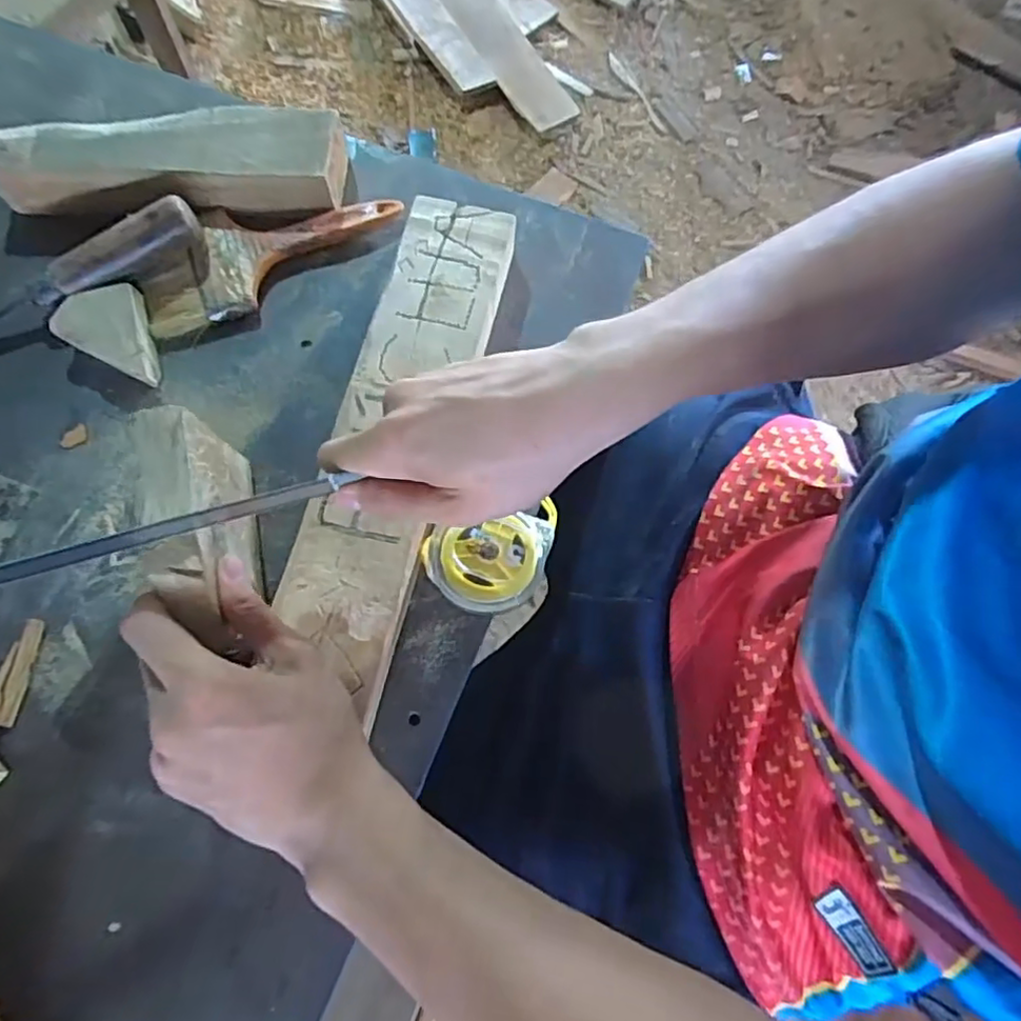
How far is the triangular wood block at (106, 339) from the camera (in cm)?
44.1
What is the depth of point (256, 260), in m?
0.46
